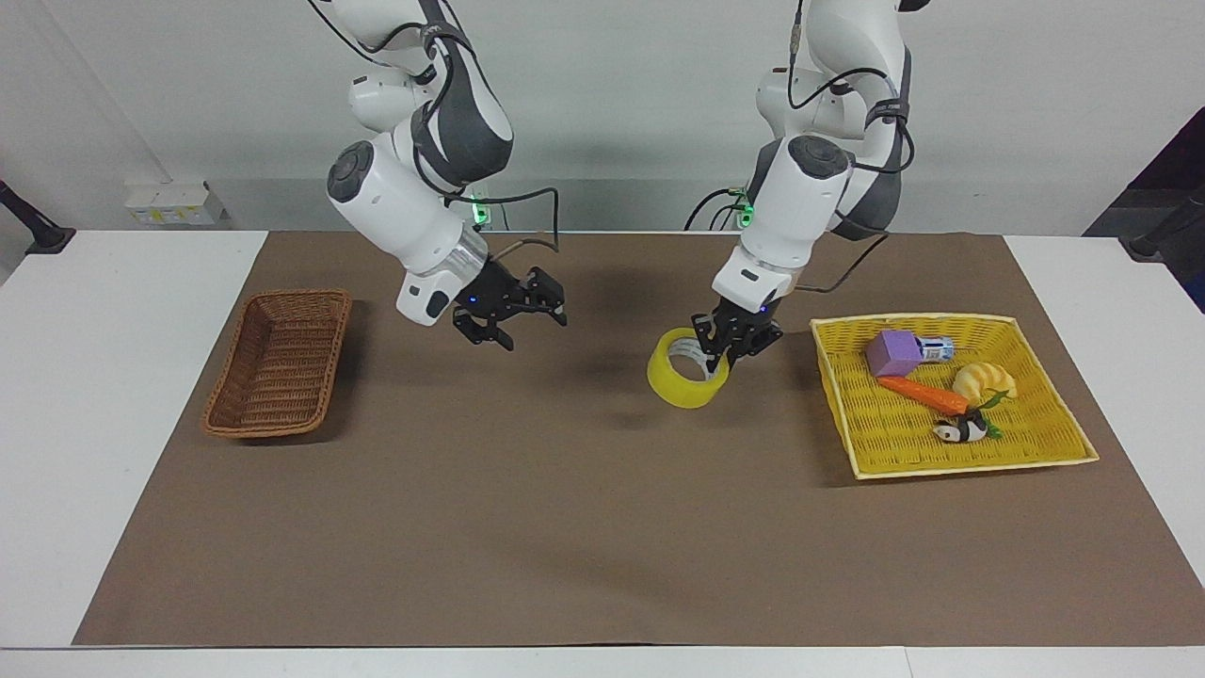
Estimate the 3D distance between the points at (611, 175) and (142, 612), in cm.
159.7
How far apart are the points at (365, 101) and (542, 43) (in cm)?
64.9
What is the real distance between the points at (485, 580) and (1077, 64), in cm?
203.1
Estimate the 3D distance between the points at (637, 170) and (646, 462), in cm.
122.2
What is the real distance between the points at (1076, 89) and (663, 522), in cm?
182.5
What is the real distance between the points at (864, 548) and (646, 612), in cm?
34.1
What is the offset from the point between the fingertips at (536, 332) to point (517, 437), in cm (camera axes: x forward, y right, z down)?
12.1, -4.5, 17.2
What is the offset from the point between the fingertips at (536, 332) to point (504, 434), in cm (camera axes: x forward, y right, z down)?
12.6, -6.8, 16.8
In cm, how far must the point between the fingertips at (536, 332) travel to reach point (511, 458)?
23.0
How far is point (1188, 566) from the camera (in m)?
0.86
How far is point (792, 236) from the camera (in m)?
0.66
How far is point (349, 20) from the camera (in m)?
0.70
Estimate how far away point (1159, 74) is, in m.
1.65
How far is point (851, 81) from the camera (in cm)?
77.1
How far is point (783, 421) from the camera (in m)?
0.98
